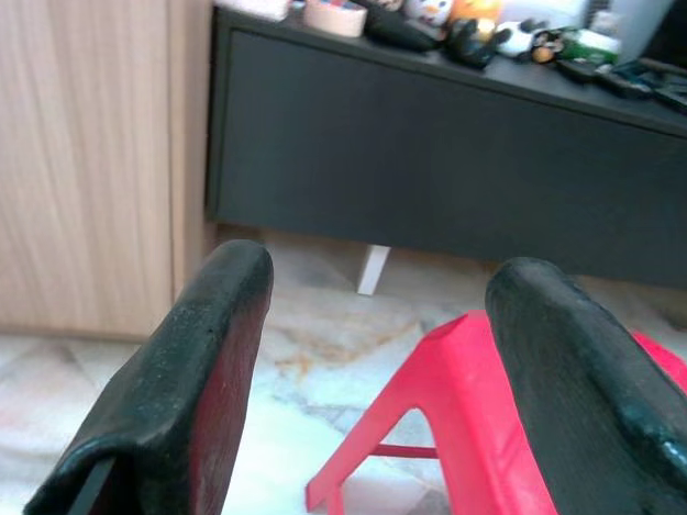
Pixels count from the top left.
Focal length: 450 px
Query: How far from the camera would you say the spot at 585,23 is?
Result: 1001 millimetres.
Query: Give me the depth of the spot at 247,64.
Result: 622 millimetres.
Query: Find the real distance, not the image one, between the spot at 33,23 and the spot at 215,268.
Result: 496 millimetres.
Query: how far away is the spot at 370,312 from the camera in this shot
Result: 1026 millimetres.
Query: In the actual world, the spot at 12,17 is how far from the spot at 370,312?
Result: 796 millimetres.
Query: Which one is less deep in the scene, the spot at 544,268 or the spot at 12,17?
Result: The spot at 544,268.
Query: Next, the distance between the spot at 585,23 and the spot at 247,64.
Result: 831 millimetres.
